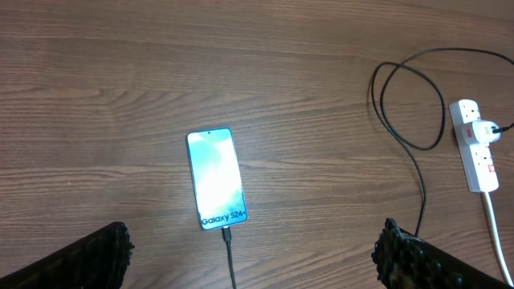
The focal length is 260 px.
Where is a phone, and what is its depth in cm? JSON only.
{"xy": [211, 148], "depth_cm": 42.9}
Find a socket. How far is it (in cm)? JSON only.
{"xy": [475, 152], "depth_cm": 56.3}
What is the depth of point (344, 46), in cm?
56.0
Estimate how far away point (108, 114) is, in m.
0.406
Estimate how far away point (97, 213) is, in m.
0.375
